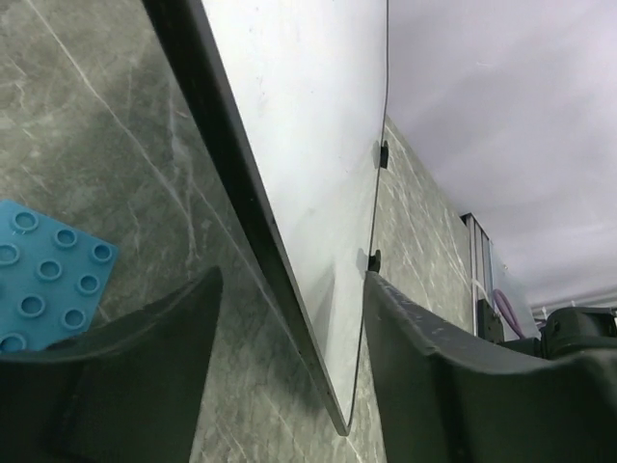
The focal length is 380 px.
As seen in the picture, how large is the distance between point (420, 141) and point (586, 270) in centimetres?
43.1

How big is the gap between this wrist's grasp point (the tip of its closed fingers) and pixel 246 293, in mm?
114

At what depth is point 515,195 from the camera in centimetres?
66.0

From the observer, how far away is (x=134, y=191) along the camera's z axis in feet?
0.72

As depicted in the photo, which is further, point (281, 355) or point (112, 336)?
point (281, 355)

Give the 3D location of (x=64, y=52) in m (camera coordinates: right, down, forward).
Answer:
(-0.143, -0.106, 0.219)

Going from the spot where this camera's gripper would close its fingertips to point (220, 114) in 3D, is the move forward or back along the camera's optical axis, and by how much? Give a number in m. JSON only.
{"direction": "back", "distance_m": 0.061}

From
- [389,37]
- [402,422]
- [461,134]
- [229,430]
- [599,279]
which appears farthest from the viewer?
[599,279]

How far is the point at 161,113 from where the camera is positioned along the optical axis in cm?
25.6

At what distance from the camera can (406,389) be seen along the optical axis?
0.09m

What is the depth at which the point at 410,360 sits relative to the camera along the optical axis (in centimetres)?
8.6

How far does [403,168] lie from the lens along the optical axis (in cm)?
54.6

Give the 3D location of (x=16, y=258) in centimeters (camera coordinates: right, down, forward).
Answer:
(-11.5, 1.0, 14.8)

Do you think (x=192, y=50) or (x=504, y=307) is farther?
(x=504, y=307)

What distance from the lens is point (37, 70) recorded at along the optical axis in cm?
20.3

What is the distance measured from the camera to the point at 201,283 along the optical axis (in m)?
0.13

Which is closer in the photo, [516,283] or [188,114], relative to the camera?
[188,114]

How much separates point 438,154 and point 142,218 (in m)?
0.55

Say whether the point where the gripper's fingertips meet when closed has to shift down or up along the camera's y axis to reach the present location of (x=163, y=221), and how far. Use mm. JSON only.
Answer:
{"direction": "up", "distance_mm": 25}

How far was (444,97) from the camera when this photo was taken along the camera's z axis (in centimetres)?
57.6

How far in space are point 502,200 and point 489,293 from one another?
176 mm

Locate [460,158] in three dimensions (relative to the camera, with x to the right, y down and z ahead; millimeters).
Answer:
(260, -128, 638)

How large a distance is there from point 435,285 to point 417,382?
42.8cm

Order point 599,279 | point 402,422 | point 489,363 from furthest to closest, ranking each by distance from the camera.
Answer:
point 599,279, point 402,422, point 489,363

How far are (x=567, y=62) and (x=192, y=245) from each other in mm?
558

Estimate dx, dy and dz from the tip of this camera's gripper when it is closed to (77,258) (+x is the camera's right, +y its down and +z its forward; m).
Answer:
(-0.096, -0.007, 0.017)

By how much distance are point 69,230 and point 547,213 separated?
733 mm
